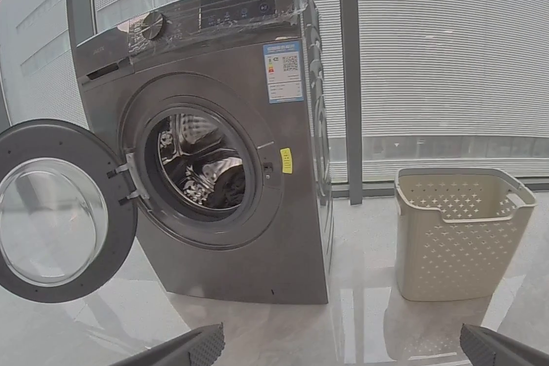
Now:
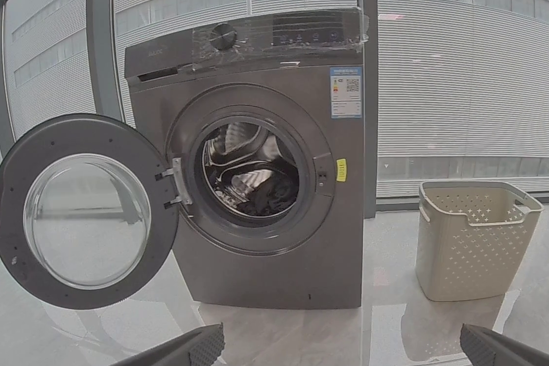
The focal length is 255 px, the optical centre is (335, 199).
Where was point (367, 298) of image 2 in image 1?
[339, 293]
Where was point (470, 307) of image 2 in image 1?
[450, 309]
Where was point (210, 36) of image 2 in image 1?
[142, 26]
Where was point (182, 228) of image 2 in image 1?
[142, 222]
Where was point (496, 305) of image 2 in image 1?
[480, 308]
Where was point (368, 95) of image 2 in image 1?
[349, 72]
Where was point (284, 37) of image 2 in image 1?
[212, 18]
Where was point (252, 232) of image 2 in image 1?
[209, 226]
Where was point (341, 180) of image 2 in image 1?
[287, 171]
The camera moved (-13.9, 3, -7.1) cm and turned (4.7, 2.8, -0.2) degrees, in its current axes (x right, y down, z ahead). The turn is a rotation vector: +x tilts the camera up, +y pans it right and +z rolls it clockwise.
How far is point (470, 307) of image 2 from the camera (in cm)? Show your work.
Match in image 1: (450, 309)
Lens distortion: too large to triangulate
Depth ≈ 76.3 cm
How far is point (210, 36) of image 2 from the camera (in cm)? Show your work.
Match in image 1: (142, 26)
Lens distortion: too large to triangulate
Depth ≈ 46.0 cm
